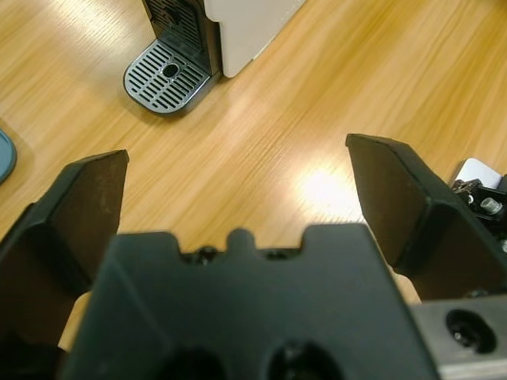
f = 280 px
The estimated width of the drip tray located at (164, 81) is 9 cm.
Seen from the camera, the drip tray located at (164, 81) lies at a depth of 32 cm.
